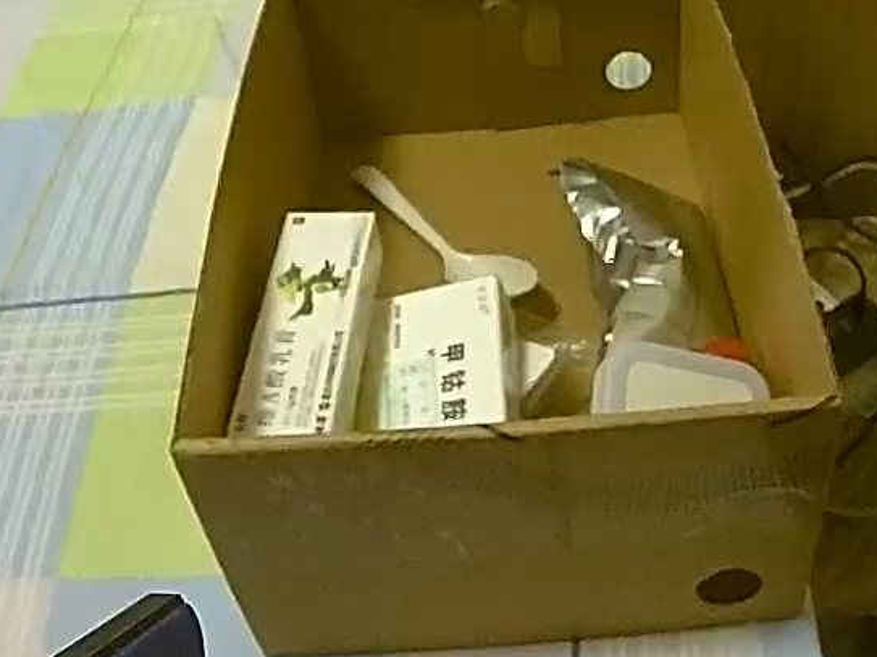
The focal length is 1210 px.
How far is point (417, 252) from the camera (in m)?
0.618
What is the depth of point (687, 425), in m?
0.367
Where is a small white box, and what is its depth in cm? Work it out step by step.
Position in the image: (312, 325)
Edges: (258, 315), (368, 338)
Apparent size = √((368 - 258)² + (338 - 315)²) = 112 px
Real size ≈ 4.5 cm
Depth = focal length × real size / apparent size = 1210 × 4.5 / 112 = 48.6 cm
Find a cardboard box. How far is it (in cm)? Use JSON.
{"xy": [448, 62], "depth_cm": 65.1}
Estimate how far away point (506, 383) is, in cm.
46.9
